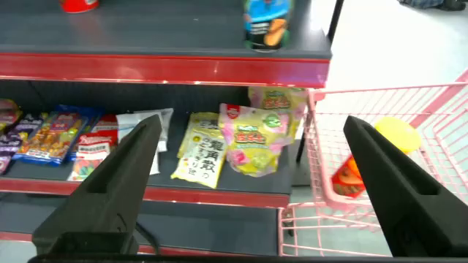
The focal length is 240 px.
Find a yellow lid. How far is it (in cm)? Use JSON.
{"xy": [397, 131], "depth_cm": 38.5}
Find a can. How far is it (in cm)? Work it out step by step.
Position in the image: (265, 12)
Opposite edges: (245, 25), (287, 25)
Size in the image = 287 - 245 = 42 px
Real size ≈ 5.5 cm
Distance = focal length * real size / size in the image = 240 * 5.5 / 42 = 31.4 cm
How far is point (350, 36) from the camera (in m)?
2.28
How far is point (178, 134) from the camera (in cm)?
78.7
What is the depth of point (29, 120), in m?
0.83
